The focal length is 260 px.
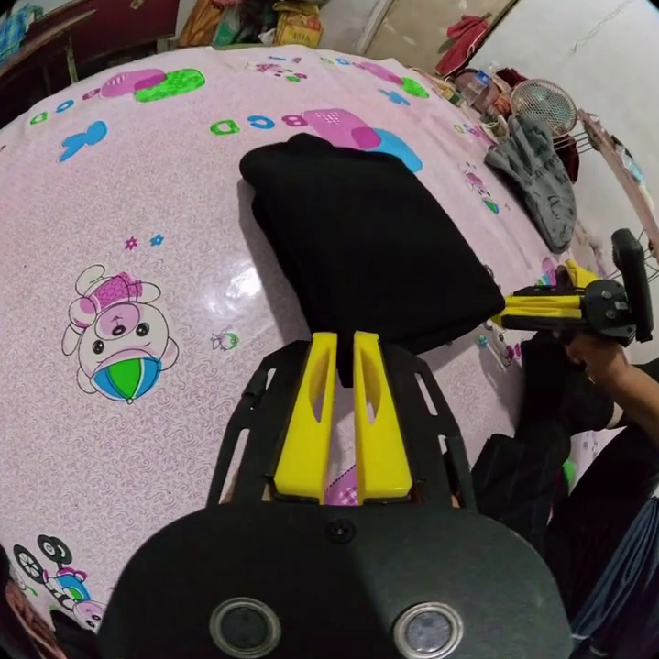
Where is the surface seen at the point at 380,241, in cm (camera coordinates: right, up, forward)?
(5.5, 9.5, 26.5)

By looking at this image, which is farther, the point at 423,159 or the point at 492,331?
the point at 423,159

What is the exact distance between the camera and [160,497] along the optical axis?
19.4 centimetres

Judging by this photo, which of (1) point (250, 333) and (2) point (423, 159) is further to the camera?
(2) point (423, 159)

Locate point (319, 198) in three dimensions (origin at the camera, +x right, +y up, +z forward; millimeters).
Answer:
(-11, 142, 260)

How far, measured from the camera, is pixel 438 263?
0.942ft

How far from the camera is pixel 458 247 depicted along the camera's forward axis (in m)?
0.32

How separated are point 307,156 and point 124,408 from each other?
1.207 ft

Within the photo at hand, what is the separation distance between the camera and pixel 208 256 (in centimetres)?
27.7

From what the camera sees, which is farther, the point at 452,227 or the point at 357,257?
the point at 452,227

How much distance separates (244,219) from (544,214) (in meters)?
0.91

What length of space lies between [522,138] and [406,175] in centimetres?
77.8

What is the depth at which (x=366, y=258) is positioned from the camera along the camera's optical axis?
0.25 metres

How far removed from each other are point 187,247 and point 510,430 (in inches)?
22.63

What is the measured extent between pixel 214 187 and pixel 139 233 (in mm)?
118

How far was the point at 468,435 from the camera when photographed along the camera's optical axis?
333mm

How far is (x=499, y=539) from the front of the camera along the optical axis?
39mm

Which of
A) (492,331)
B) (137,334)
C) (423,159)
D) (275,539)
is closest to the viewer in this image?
(275,539)

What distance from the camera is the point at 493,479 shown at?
0.968 feet

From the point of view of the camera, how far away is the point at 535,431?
330 mm

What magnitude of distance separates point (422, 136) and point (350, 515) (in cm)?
77.7

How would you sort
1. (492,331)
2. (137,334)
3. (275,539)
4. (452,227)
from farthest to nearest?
(492,331) > (452,227) > (137,334) > (275,539)

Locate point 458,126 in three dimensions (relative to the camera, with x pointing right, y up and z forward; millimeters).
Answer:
(454, 722, 676)
